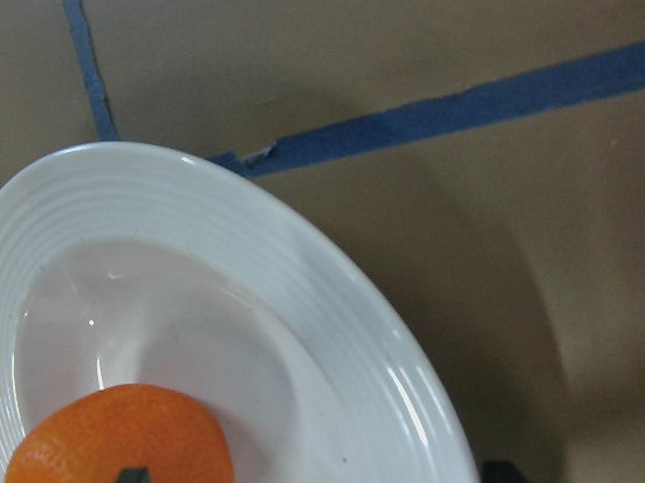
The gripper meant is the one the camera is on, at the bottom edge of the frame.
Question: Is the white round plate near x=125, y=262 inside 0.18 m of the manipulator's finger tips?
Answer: yes

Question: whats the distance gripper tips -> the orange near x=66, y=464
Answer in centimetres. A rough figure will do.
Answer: Looks like 7 cm.

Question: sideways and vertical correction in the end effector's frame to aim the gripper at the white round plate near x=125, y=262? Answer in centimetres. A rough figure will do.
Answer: It's 6 cm left and 6 cm up.

